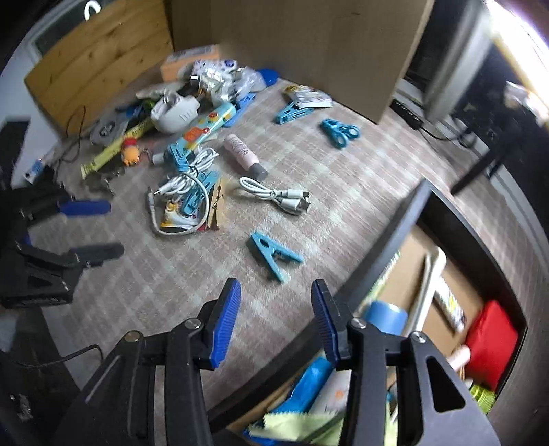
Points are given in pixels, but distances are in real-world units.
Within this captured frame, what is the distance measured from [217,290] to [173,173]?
13.7 centimetres

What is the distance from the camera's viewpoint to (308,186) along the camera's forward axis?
21.7 cm

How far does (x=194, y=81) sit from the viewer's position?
0.768 ft

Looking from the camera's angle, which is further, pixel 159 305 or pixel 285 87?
pixel 285 87

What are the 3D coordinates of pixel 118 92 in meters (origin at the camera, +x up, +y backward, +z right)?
(0.325, -0.315, -0.374)

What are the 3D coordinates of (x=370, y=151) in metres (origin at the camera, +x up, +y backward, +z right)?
(0.096, -0.231, 0.118)

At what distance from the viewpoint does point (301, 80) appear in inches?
10.52

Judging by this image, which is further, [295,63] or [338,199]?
[295,63]

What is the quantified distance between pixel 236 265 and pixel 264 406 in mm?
143

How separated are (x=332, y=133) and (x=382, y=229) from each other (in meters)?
0.128

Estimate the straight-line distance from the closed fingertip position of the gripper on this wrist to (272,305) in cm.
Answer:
6.1

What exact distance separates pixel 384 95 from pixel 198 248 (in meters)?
0.292

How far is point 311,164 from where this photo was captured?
22.6cm

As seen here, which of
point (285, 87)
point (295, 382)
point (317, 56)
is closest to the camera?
point (295, 382)

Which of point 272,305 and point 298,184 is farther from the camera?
point 298,184

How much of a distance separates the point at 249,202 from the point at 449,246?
0.234 meters

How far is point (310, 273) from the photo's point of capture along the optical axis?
18.9cm

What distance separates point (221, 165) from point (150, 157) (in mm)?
111

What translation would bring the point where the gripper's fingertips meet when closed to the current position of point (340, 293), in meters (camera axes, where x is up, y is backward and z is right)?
(-0.021, -0.046, 0.057)

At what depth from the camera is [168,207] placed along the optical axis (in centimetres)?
20.3

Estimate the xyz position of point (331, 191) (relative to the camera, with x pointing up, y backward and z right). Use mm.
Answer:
(39, -214, 59)

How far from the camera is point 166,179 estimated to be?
0.223m

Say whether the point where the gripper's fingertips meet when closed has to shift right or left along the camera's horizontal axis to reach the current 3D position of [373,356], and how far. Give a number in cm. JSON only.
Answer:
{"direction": "right", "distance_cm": 3.2}

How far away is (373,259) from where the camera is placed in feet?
0.515

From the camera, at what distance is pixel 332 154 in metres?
0.230

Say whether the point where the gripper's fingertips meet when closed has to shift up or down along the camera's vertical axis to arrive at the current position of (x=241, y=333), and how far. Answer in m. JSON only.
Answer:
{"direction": "down", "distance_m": 0.059}

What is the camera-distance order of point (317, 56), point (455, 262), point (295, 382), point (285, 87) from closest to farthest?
point (295, 382), point (455, 262), point (317, 56), point (285, 87)
